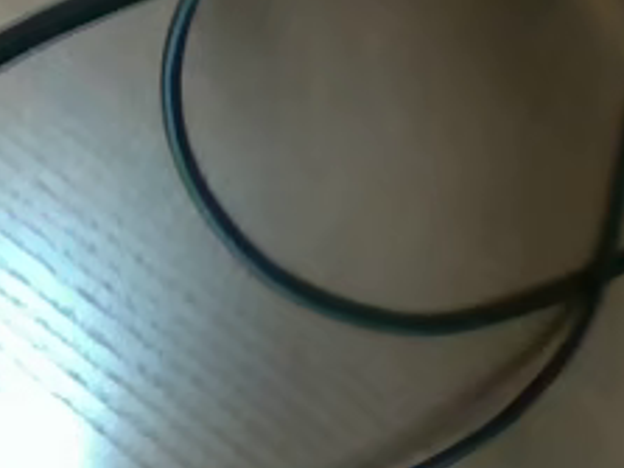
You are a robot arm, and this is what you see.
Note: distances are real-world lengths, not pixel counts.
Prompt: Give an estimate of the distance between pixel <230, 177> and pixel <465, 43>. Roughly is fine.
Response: 7cm.

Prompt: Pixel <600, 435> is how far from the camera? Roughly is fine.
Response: 28cm.

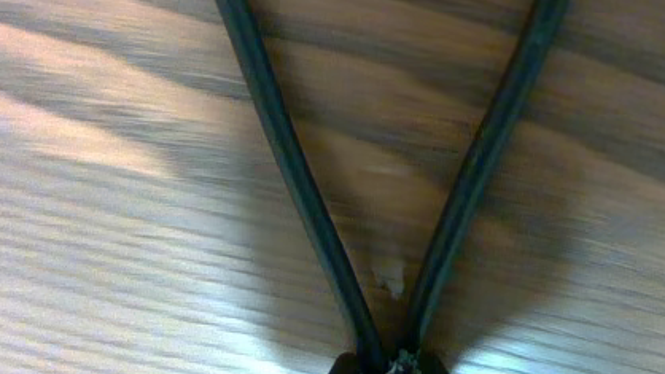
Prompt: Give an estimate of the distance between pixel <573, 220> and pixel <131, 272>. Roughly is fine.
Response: 8cm.

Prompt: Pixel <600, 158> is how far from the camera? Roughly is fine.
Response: 8cm.

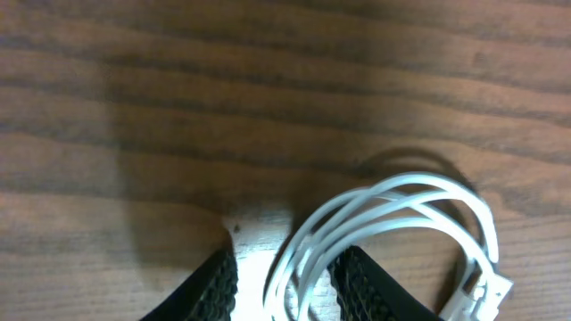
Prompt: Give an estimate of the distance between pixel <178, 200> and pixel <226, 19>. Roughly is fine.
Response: 5cm.

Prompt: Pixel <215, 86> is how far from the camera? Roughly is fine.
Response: 8cm.

